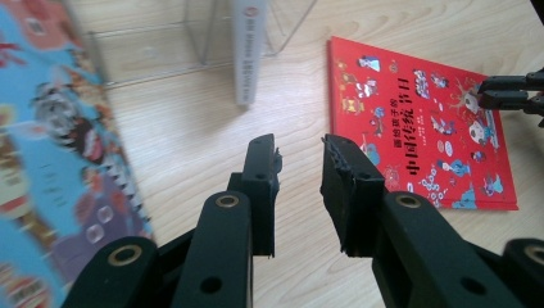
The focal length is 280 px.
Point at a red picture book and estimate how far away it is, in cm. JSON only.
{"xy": [416, 128], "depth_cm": 30.2}
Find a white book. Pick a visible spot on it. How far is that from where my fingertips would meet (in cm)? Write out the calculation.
Where the fingertips would meet: at (296, 159), depth ≈ 11.2 cm
White book: at (248, 51), depth ≈ 16.8 cm
Forward = object depth − fingertip depth = 16.8 − 11.2 = 5.6 cm
Right of the fingertips ≈ -2.4 cm
Down from the fingertips ≈ -6.4 cm
Distance = √(forward² + right² + down²) = √(5.6² + (-2.4)² + (-6.4)²) = 8.8 cm
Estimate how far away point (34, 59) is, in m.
0.148
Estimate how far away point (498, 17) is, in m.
0.427
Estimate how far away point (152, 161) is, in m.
0.218
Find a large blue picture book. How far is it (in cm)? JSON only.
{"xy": [51, 159], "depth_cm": 13.5}
